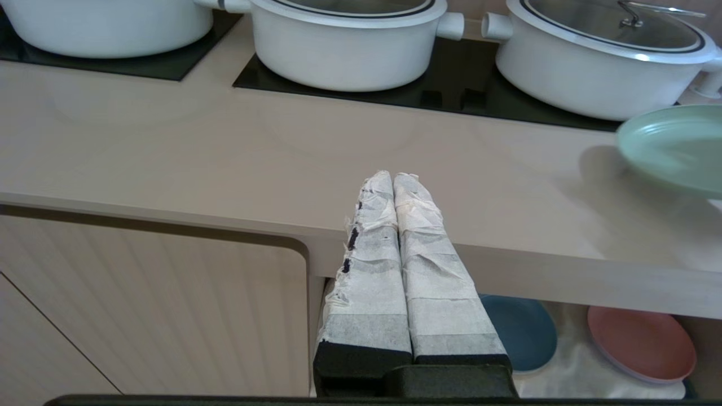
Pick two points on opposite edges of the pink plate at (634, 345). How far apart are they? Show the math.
Actual span ≈ 19.8 cm
Edge pixels: (593, 341), (696, 352)
Apparent span = √((696 − 593)² + (352 − 341)²) = 104 px
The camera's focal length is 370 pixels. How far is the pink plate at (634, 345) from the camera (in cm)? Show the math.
Depth = focal length × actual span ÷ apparent span = 370 × 19.8 ÷ 104 = 70.4 cm
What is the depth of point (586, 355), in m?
0.750
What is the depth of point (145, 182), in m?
0.395
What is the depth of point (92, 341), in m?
0.575
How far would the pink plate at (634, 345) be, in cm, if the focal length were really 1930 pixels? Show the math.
Depth = focal length × actual span ÷ apparent span = 1930 × 19.8 ÷ 104 = 367.4 cm
